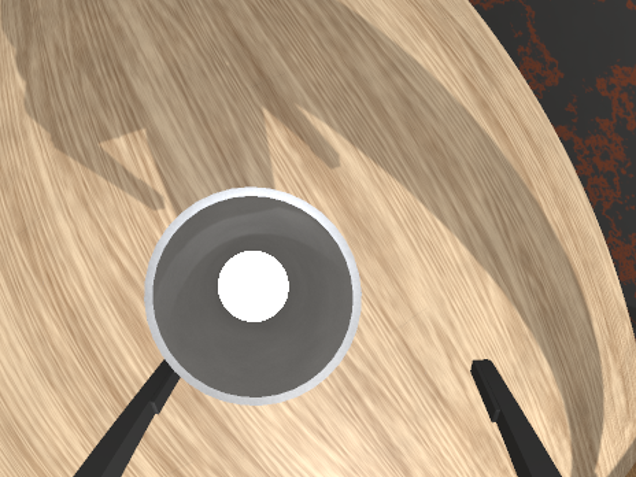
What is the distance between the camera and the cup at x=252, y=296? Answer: 21.9 cm.
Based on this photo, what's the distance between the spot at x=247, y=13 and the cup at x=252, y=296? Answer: 21.8 cm.
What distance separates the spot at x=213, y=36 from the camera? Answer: 23.5 cm.
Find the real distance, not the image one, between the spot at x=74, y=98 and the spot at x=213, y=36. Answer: 11.6 cm.
